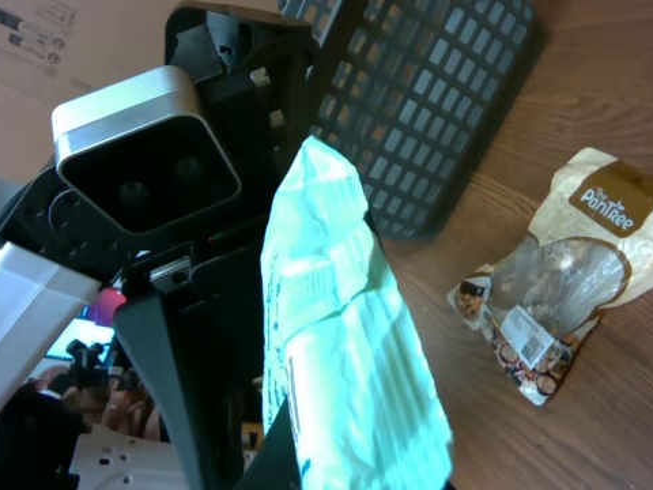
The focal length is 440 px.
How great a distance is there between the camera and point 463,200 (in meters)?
0.587

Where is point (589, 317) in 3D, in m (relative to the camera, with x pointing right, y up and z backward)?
(0.231, -0.064, -0.369)

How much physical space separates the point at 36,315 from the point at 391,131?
15.08 inches

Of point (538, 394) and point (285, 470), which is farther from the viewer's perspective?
point (538, 394)

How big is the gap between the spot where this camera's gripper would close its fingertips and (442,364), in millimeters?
469

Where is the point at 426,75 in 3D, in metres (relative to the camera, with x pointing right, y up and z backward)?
(0.113, 0.191, -0.488)

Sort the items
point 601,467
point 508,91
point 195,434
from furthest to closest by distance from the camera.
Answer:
1. point 508,91
2. point 601,467
3. point 195,434

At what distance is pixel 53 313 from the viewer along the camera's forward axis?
0.833 feet

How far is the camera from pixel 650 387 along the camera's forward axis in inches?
12.68

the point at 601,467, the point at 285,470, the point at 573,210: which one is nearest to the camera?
the point at 285,470

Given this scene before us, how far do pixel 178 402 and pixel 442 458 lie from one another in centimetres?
9.9

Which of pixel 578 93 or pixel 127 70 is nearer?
pixel 578 93

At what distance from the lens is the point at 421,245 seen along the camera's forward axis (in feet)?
2.106

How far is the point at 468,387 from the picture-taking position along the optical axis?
482 mm

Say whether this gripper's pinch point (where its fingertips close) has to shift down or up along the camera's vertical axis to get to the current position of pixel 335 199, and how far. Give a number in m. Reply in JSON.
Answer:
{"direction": "up", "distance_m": 0.044}

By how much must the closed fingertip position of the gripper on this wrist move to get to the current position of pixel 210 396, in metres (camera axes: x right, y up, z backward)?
(-0.050, -0.021, -0.071)

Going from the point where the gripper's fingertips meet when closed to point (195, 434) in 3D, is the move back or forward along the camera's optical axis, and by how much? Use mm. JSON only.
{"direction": "forward", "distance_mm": 37}

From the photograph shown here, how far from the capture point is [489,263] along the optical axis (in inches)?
20.17

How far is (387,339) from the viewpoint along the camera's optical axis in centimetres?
7.1

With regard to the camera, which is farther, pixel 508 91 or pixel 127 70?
pixel 127 70

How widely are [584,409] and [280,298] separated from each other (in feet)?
1.276

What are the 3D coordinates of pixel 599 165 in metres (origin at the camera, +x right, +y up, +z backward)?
(0.261, 0.076, -0.401)

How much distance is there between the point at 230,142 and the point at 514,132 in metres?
0.487

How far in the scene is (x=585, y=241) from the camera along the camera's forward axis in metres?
0.384

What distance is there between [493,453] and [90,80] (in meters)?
0.801

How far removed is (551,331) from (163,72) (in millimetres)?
377

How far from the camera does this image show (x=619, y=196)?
1.215 ft
